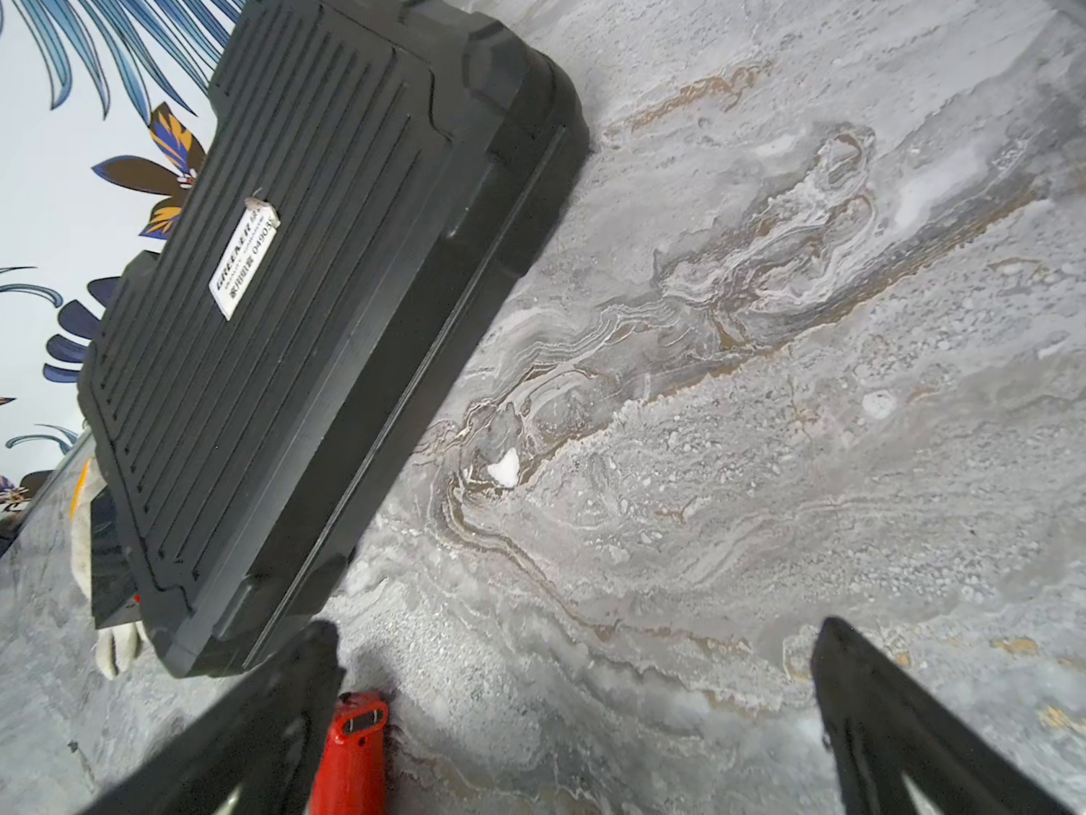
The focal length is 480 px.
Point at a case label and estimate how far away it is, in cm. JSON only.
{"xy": [257, 229], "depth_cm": 27.8}
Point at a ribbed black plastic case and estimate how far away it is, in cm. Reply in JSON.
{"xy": [401, 127], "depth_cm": 22.7}
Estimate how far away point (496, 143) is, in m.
0.21
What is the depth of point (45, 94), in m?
0.34
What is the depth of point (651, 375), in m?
0.23
